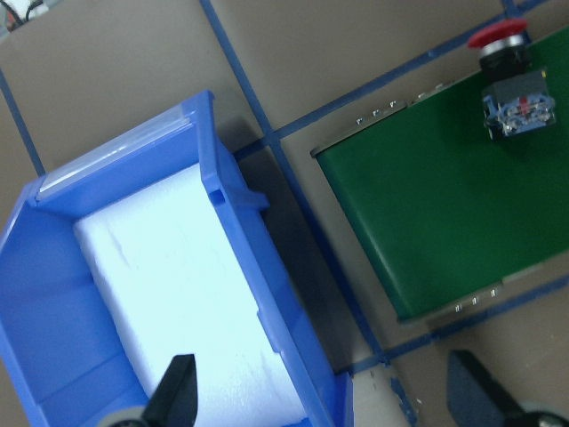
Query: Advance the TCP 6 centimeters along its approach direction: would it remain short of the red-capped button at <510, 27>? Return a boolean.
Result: true
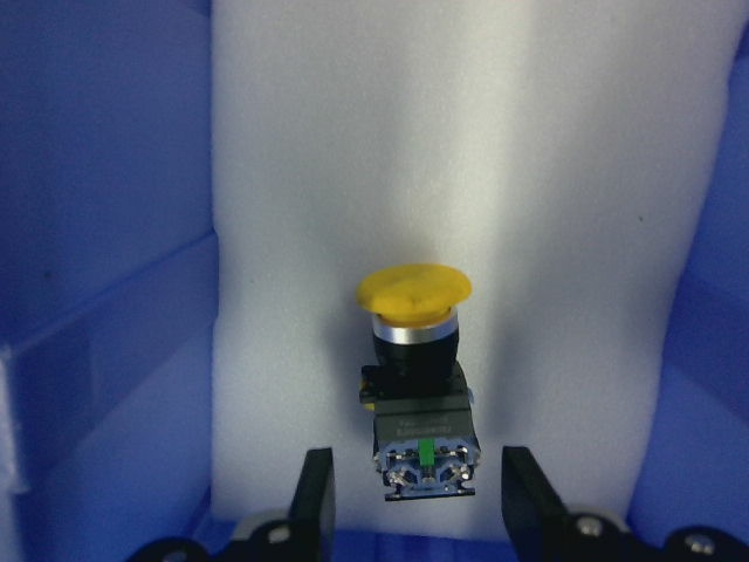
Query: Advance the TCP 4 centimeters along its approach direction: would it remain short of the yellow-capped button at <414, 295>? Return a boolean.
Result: false
